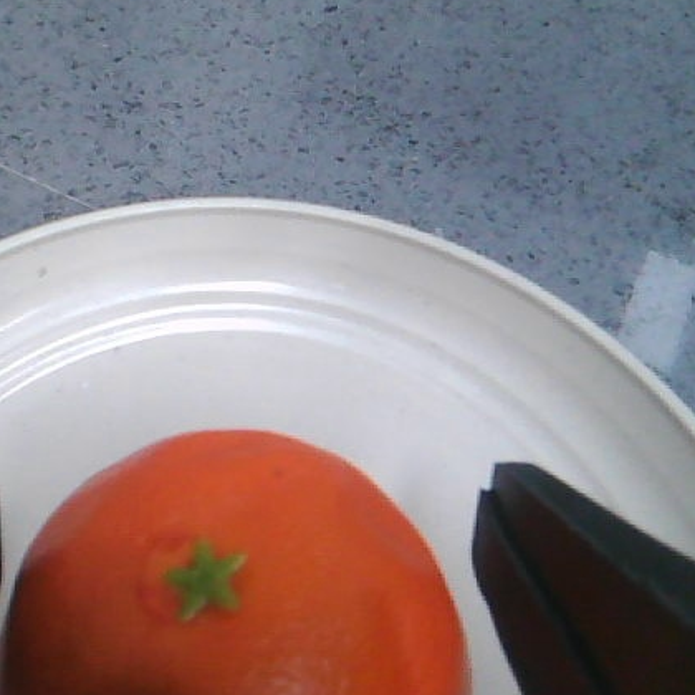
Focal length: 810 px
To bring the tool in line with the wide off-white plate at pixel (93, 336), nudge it left.
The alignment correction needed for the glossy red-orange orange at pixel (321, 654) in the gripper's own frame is 1 centimeter to the right and 0 centimeters down.
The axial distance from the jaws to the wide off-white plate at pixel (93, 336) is 8 centimeters.
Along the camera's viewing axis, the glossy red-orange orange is 10 centimeters out.
